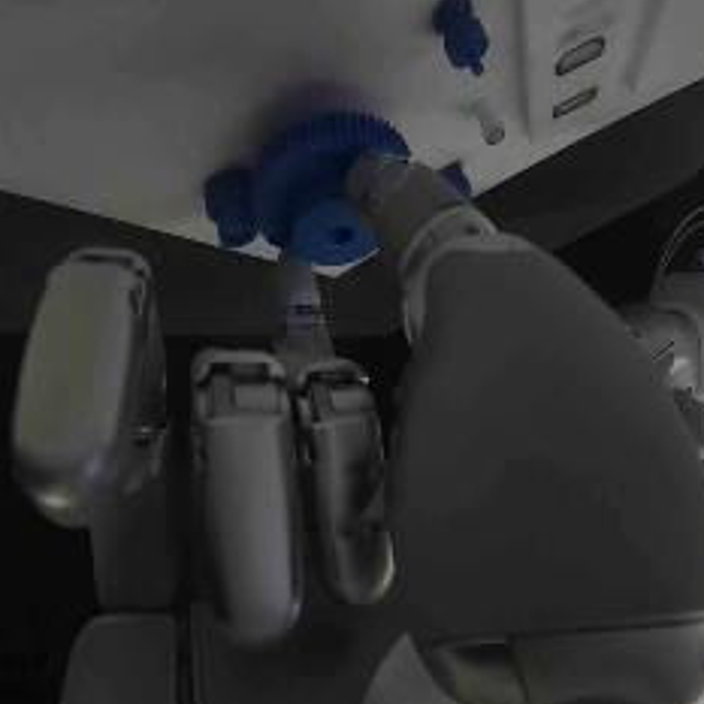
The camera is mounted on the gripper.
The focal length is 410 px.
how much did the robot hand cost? i can't tell its price from a photo.
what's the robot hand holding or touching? a blue gear
Would you say the surface at (282, 1) lies more than 2 in from where the camera is? (yes/no) Yes
How far back from the lens is the surface at (539, 67)? Report lengths in inches. Just the number. 5.3
Could you estimate how far the spot @ (460, 28) is from the camera? Report lengths in inches. Just the number. 4.1
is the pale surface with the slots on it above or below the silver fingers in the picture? above
